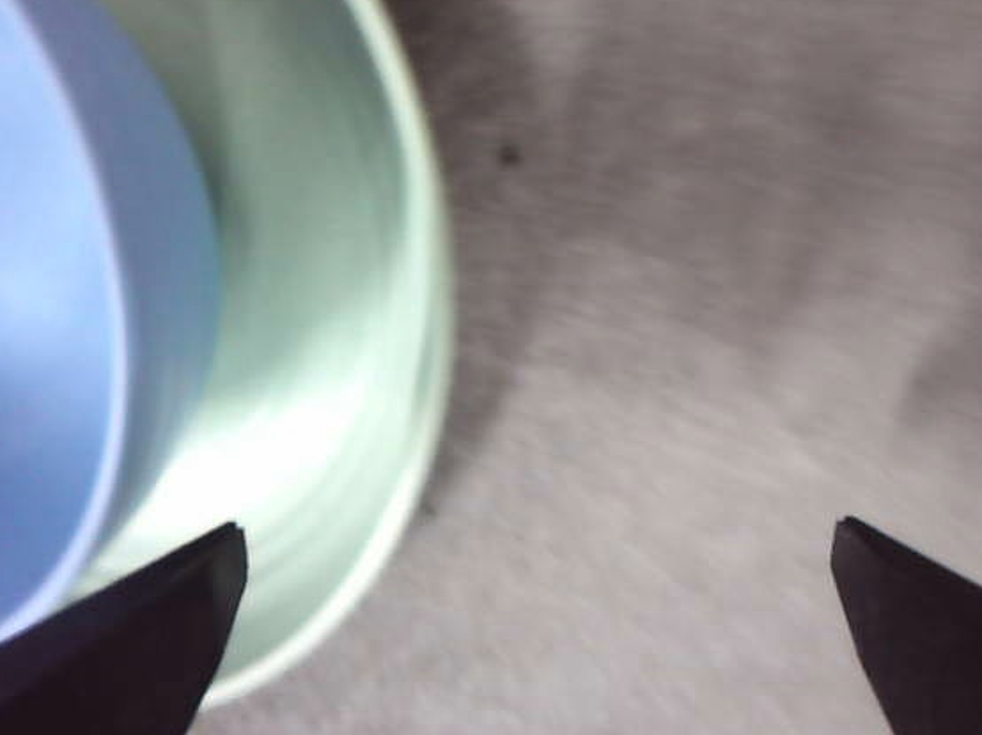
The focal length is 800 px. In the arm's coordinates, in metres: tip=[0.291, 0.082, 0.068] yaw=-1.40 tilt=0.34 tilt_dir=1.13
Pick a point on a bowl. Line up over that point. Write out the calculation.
Bowl: at (38, 323)
Where the gripper would land: (599, 464)
Gap right in the image ~ -0.124 m
Gap up in the image ~ 0.024 m
Image right, in the arm's axes = (cos(yaw), sin(yaw)) = (cos(-1.40), sin(-1.40)) = (0.170, -0.985)
Image up, in the arm's axes = (-sin(yaw), cos(yaw)) = (0.985, 0.170)
Move = gap right * image right + gap up * image up = -0.124 * (0.170, -0.985) + 0.024 * (0.985, 0.170) = (0.003, 0.126) m
Target = tip + move = (0.291, 0.082) + (0.003, 0.126) = (0.294, 0.208) m
Distance to move = sqrt(0.003**2 + 0.126**2) = 0.126 m
Lined up before moving (within 0.02 m)? 0.126 >= 0.02, so no
